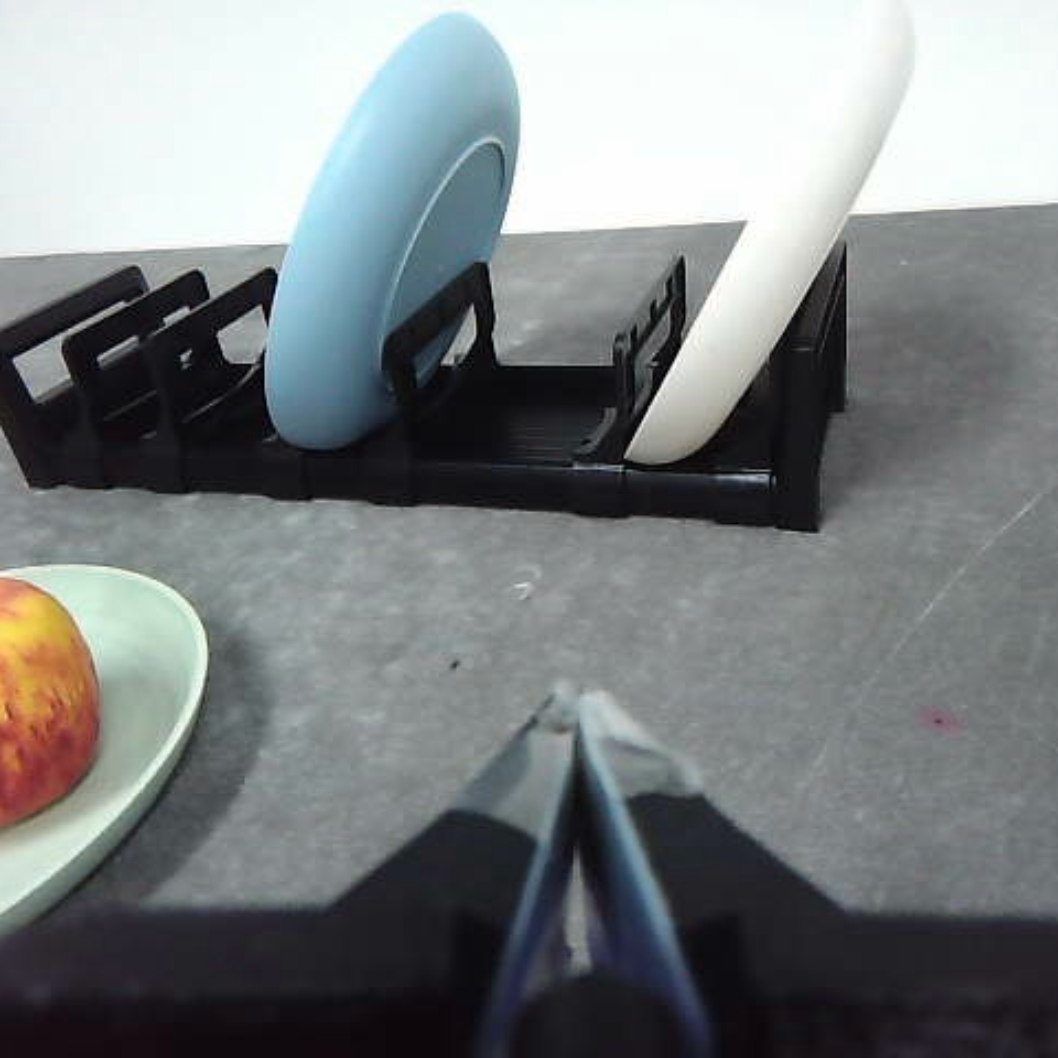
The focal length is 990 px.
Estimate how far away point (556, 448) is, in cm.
46.2
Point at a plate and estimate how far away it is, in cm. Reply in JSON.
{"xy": [408, 199], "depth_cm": 35.4}
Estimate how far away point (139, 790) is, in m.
0.29
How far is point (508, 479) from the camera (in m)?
0.43
